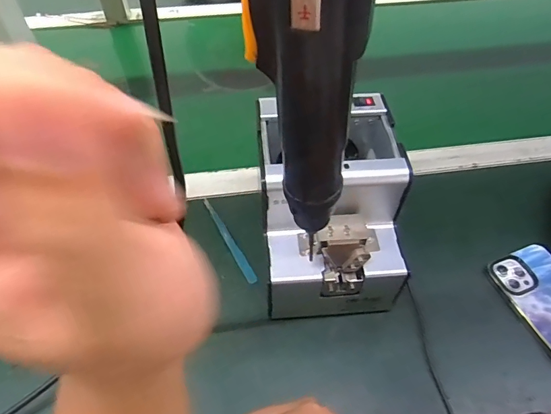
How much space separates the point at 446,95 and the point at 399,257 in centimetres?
95.6

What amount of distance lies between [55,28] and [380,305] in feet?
2.445

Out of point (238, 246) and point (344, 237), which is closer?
point (344, 237)

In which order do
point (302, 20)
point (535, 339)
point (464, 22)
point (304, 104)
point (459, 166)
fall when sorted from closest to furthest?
point (302, 20), point (304, 104), point (535, 339), point (459, 166), point (464, 22)

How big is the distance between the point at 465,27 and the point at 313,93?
1.823m

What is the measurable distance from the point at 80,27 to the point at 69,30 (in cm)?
2.1

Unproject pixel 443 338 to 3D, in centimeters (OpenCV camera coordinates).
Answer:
(16.5, 12.9, 40.4)

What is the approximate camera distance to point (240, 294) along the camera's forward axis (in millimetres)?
431

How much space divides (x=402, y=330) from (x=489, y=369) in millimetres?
84

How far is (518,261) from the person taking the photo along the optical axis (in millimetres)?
446

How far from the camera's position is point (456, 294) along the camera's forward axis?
434mm

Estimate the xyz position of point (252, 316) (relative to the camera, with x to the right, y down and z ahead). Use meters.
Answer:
(-0.023, 0.111, 0.417)

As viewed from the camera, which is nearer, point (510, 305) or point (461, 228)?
point (510, 305)

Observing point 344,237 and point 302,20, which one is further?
point 344,237

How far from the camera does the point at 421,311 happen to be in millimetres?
419

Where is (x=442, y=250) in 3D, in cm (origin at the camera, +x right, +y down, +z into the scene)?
(19.1, 5.0, 47.0)

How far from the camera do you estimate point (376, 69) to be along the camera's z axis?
1301mm

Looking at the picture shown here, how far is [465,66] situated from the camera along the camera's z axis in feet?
3.417

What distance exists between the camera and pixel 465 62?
3.388ft

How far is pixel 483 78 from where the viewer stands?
1.022 m

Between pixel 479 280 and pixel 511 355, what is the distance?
0.269ft

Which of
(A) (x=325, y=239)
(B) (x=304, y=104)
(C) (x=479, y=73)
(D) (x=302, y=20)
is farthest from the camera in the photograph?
(C) (x=479, y=73)

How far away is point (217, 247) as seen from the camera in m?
0.467
